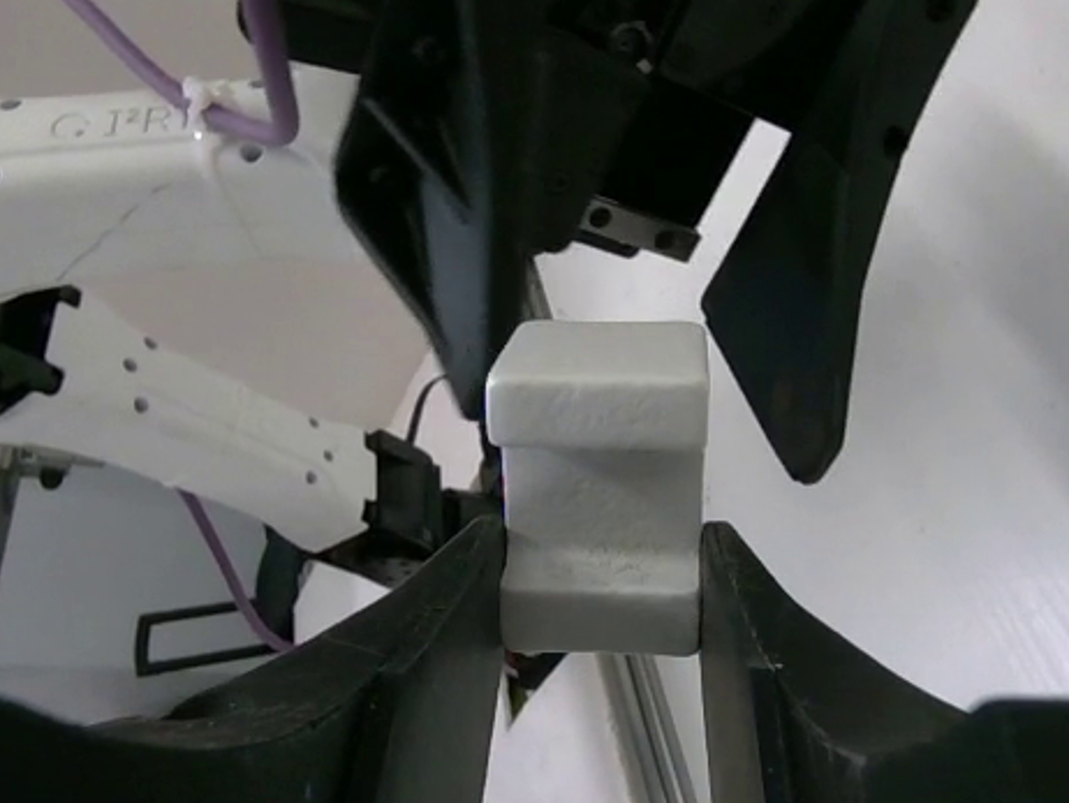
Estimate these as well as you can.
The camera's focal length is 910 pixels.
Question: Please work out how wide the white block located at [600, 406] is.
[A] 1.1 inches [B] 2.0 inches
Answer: A

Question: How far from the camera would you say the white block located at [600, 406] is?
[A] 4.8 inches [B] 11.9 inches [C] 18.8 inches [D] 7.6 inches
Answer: A

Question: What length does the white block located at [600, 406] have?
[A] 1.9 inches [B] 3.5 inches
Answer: A

